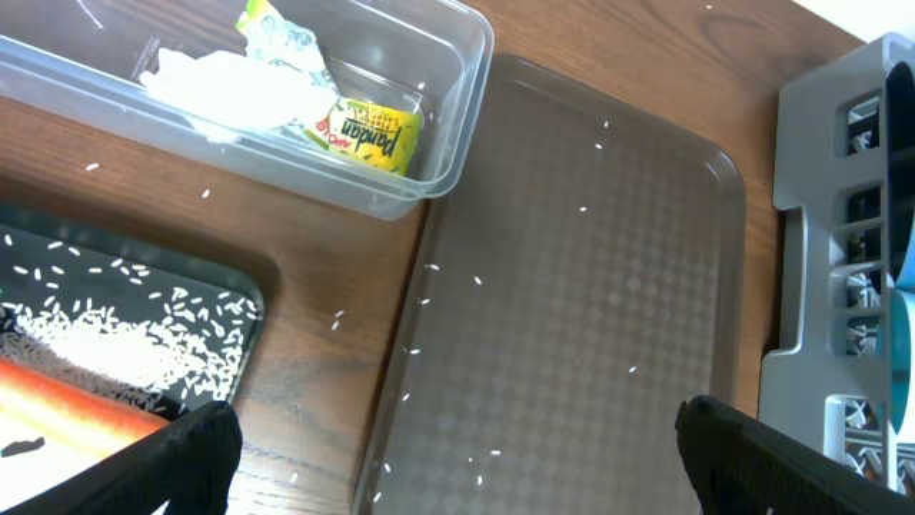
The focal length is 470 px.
left/right shift for the brown tray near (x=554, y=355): right: 2.9 inches
measured fingertip distance to the carrot: 10.3 inches
fingers to the brown tray forward along the approach axis: 8.9 inches
